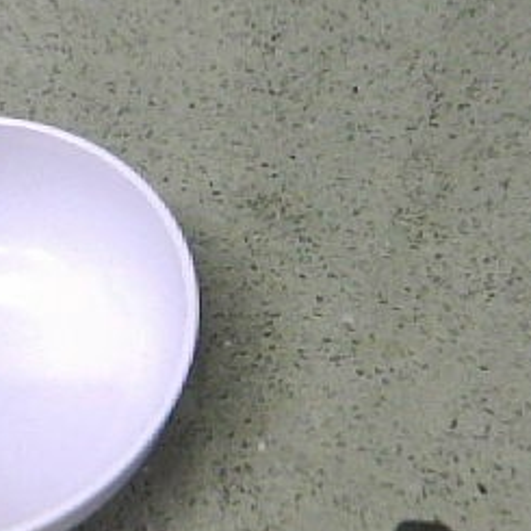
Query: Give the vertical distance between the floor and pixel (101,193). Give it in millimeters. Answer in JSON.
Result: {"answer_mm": 50}
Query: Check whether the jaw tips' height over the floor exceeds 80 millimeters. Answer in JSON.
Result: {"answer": true}
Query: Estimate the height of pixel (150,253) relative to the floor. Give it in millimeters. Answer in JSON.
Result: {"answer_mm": 49}
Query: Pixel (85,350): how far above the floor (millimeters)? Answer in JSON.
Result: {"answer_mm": 17}
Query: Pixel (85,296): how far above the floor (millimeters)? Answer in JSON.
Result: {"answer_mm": 22}
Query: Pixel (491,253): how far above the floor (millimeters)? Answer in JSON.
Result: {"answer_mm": 0}
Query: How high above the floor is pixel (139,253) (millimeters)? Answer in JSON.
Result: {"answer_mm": 46}
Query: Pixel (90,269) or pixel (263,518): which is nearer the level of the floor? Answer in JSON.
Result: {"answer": "pixel (263,518)"}
